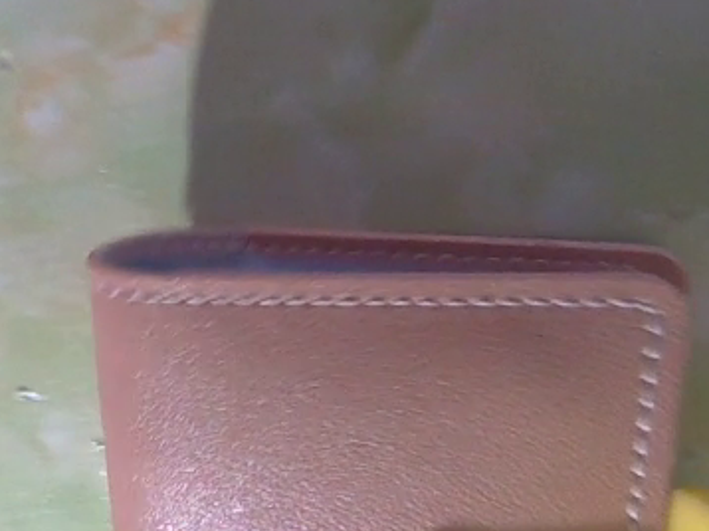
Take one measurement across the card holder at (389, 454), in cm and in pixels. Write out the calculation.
Real size ≈ 6.7 cm
Edge pixels: (107, 471), (672, 471)
Size in the image = 672 - 107 = 565 px
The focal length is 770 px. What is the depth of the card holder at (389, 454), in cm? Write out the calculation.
Depth = focal length * real size / size in the image = 770 * 6.7 / 565 = 9.1 cm
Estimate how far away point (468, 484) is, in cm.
8.9
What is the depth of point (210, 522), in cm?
9.5
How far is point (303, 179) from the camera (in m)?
0.110
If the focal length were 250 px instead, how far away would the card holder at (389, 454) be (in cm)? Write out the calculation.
Depth = focal length * real size / size in the image = 250 * 6.7 / 565 = 3.0 cm
